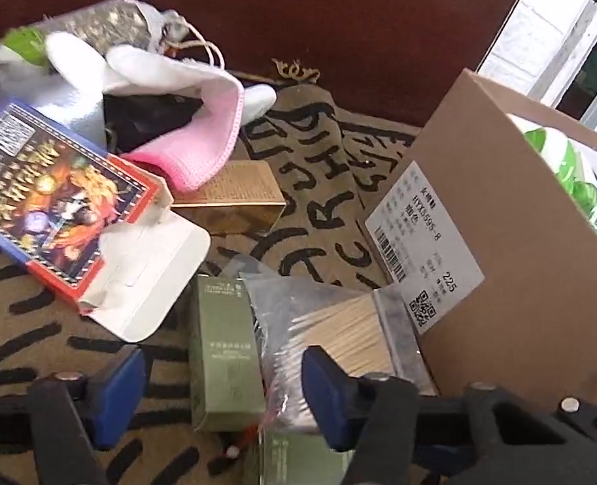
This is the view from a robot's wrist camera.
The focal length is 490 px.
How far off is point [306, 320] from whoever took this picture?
21.4 cm
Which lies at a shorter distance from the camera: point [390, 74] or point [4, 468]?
point [4, 468]
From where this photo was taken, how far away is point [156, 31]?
26.3 cm
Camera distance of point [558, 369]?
18.7 cm
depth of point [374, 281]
27.9 cm
